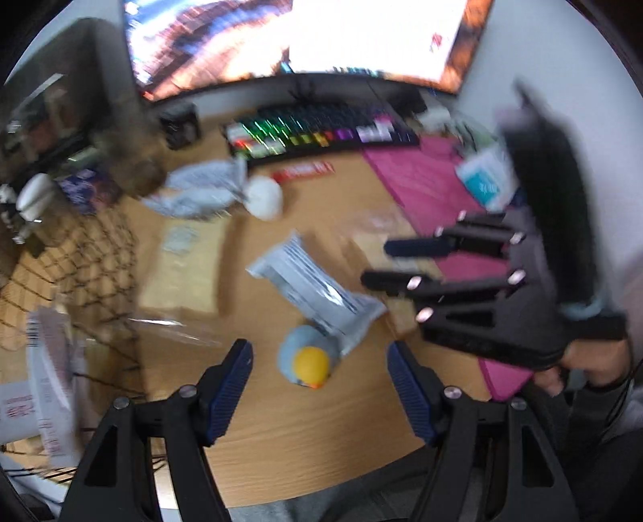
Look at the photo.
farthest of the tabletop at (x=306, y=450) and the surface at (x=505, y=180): The surface at (x=505, y=180)
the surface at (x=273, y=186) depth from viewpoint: 9.6 inches
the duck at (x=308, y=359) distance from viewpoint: 6.6 inches
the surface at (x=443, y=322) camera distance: 4.1 inches
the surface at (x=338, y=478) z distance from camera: 6.0 inches
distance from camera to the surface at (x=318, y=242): 10.1 inches
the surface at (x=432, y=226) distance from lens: 11.2 inches
